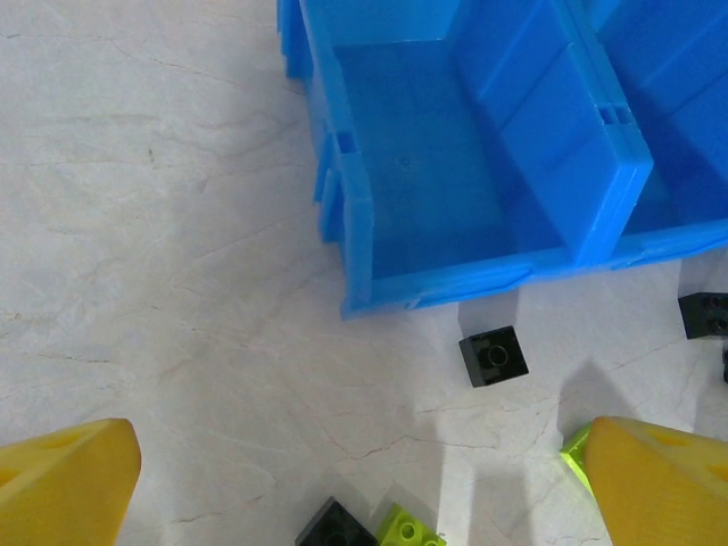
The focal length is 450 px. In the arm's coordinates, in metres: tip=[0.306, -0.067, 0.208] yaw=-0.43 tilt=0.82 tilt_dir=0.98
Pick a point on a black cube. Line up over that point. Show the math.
Black cube: at (494, 356)
Where the gripper would land: (305, 441)
Offset right in the picture: about 0.117 m
Offset up in the picture: about 0.050 m
Picture right, in the arm's axes = (cos(yaw), sin(yaw)) = (cos(-0.43), sin(-0.43)) = (0.909, -0.417)
Picture up, in the arm's axes = (-sin(yaw), cos(yaw)) = (0.417, 0.909)
Move = offset right * picture right + offset up * picture up = 0.117 * (0.909, -0.417) + 0.050 * (0.417, 0.909) = (0.127, -0.003) m
New position = tip + move = (0.306, -0.067) + (0.127, -0.003) = (0.433, -0.070) m
Length of the move = sqrt(0.127^2 + (-0.003)^2) = 0.127 m
Lined up before moving (within 0.02 m)? 0.127 >= 0.02, so no
